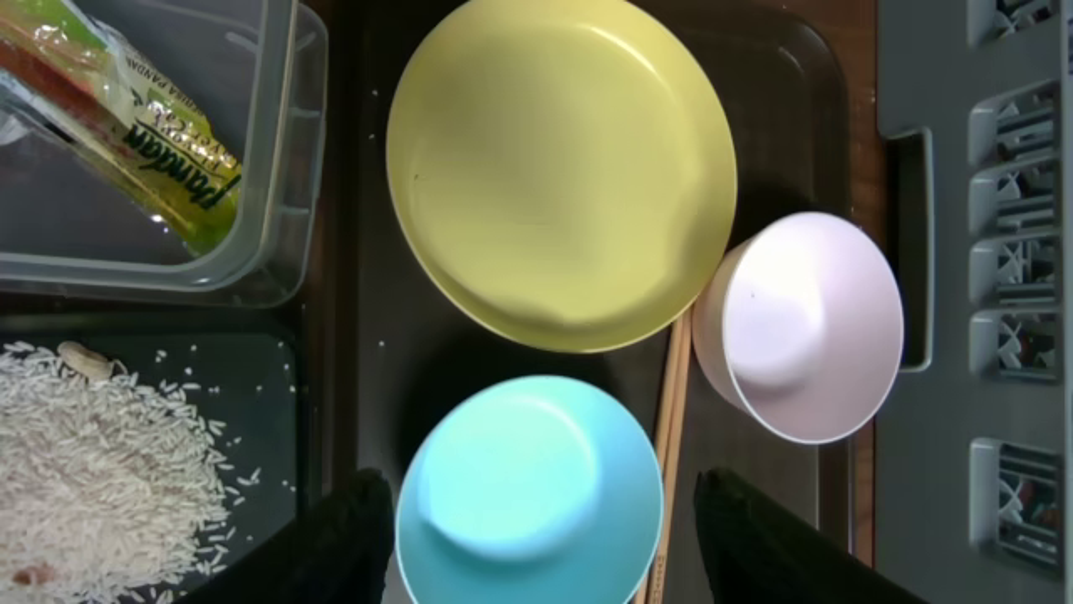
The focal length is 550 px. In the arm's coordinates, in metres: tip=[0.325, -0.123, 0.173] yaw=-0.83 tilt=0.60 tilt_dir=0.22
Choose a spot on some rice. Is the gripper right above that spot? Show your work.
Rice: pixel (109, 480)
Going straight down, the gripper lands at: (417, 391)
Error right in the image ≈ -0.122 m
Error up in the image ≈ -0.032 m
Image right, in the arm's axes = (cos(yaw), sin(yaw)) = (cos(-0.83), sin(-0.83)) = (0.675, -0.738)
Image up, in the arm's axes = (-sin(yaw), cos(yaw)) = (0.738, 0.675)
Move = error right × image right + error up × image up = -0.122 × (0.675, -0.738) + (-0.032) × (0.738, 0.675) = (-0.106, 0.068) m
New position = tip + move = (0.325, -0.123) + (-0.106, 0.068) = (0.219, -0.055) m
Distance to move = √((-0.106)² + 0.068²) = 0.126 m
Lined up (within 0.02 m)? 0.126 ≥ 0.02, so no
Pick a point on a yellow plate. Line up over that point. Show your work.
Yellow plate: pixel (564, 178)
Going straight down, the gripper lands at: (417, 391)
Error right in the image ≈ 0.073 m
Error up in the image ≈ 0.111 m
Image right, in the arm's axes = (cos(yaw), sin(yaw)) = (cos(-0.83), sin(-0.83)) = (0.675, -0.738)
Image up, in the arm's axes = (-sin(yaw), cos(yaw)) = (0.738, 0.675)
Move = error right × image right + error up × image up = 0.073 × (0.675, -0.738) + 0.111 × (0.738, 0.675) = (0.131, 0.021) m
New position = tip + move = (0.325, -0.123) + (0.131, 0.021) = (0.456, -0.102) m
Distance to move = √(0.131² + 0.021²) = 0.133 m
Lined up already (within 0.02 m)? 0.133 ≥ 0.02, so no
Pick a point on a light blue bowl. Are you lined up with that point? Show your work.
Light blue bowl: pixel (530, 517)
Going straight down, the gripper lands at: (417, 391)
Error right in the image ≈ 0.058 m
Error up in the image ≈ -0.064 m
Image right, in the arm's axes = (cos(yaw), sin(yaw)) = (cos(-0.83), sin(-0.83)) = (0.675, -0.738)
Image up, in the arm's axes = (-sin(yaw), cos(yaw)) = (0.738, 0.675)
Move = error right × image right + error up × image up = 0.058 × (0.675, -0.738) + (-0.064) × (0.738, 0.675) = (-0.008, -0.086) m
New position = tip + move = (0.325, -0.123) + (-0.008, -0.086) = (0.317, -0.209) m
Distance to move = √((-0.008)² + (-0.086)²) = 0.086 m
Lined up (within 0.02 m)? 0.086 ≥ 0.02, so no
